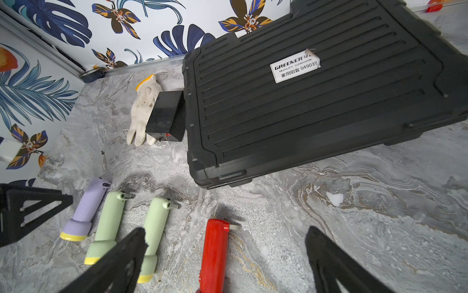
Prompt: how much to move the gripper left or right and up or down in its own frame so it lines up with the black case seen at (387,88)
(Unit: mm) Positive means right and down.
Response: 193, -56

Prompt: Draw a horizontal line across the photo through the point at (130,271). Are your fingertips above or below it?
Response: above

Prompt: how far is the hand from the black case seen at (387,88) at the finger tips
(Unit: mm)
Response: 247

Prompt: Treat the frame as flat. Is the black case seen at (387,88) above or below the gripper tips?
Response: above

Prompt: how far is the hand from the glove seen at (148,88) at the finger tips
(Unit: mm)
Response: 450

